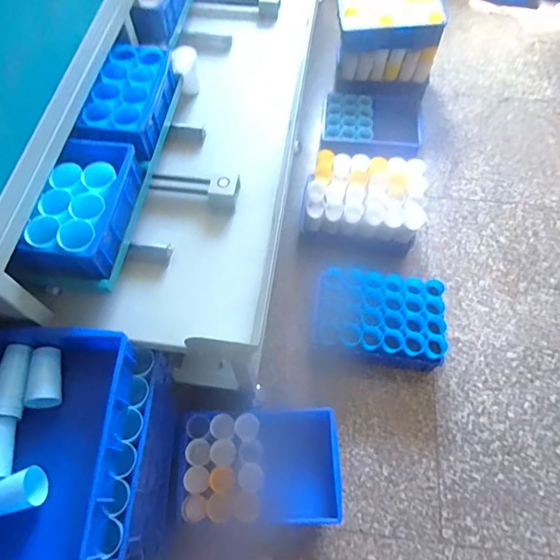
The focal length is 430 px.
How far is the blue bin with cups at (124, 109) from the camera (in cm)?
98.7
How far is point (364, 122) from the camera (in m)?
1.692
